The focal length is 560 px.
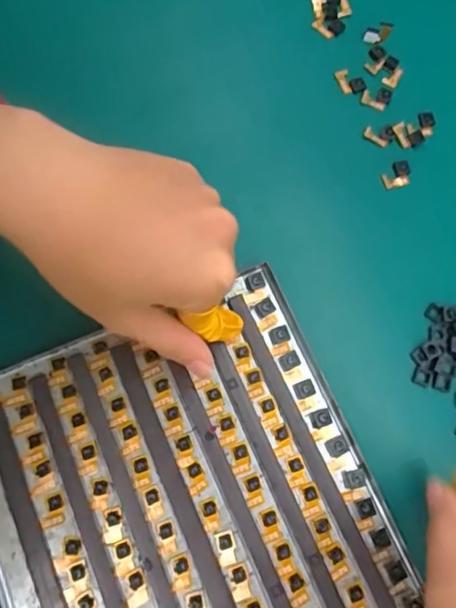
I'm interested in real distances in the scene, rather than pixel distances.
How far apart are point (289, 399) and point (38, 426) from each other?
0.422 feet

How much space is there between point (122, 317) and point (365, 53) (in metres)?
0.246

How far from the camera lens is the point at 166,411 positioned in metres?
0.293

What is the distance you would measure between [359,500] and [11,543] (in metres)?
0.168

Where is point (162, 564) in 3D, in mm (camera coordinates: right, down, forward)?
(-32, 120, 278)

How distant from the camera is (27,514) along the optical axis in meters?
0.276

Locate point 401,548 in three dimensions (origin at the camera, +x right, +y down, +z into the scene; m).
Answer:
(0.083, 0.116, 0.290)

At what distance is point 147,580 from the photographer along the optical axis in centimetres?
27.6

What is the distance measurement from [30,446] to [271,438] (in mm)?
121

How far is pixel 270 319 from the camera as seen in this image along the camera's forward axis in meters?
0.308

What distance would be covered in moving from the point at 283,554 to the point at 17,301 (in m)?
0.180

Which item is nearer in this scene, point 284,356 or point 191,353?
point 191,353

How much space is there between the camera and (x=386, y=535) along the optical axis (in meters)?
0.289

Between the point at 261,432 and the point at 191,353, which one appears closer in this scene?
the point at 191,353

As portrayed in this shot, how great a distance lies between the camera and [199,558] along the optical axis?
281mm

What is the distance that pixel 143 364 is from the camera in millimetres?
296

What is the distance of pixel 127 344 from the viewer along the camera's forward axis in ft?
0.979

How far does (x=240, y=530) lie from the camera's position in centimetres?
28.6

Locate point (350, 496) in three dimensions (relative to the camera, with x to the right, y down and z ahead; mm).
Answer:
(60, 94, 294)

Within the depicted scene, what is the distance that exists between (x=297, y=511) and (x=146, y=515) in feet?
0.242
